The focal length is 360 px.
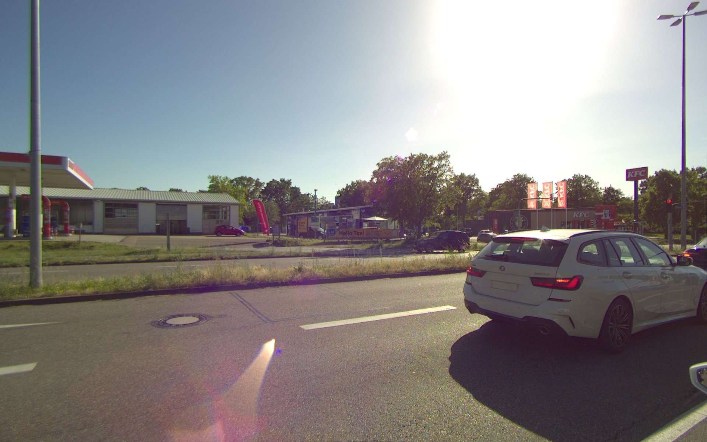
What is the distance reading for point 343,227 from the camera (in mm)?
35567

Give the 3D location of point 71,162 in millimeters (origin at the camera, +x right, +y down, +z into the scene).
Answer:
(-22458, -4648, 28614)

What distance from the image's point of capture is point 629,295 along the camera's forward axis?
4561 mm

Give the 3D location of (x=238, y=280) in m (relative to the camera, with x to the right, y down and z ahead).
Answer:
(-2.74, 1.27, 8.44)

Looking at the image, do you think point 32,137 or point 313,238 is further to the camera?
point 313,238

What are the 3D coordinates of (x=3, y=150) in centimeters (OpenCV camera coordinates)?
(-2445, -490, 2513)

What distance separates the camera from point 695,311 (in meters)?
5.78

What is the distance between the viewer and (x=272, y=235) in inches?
1479

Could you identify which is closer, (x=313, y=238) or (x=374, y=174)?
(x=374, y=174)

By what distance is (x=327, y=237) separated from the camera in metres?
35.4

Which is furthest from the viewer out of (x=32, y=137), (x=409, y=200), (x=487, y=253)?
(x=409, y=200)

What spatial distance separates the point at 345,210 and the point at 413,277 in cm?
3992

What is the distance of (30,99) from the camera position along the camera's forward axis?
6926mm

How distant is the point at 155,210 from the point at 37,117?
160 feet

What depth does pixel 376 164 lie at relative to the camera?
112 feet

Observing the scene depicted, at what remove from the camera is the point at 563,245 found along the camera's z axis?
4.35m

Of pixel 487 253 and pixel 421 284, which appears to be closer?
pixel 487 253

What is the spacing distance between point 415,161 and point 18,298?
2965 centimetres

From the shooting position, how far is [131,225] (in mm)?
49110

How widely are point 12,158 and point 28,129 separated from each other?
2582 cm

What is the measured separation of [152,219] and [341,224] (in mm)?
27657

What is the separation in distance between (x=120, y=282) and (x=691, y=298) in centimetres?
1020

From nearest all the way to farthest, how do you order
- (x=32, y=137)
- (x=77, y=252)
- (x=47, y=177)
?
(x=32, y=137) < (x=77, y=252) < (x=47, y=177)
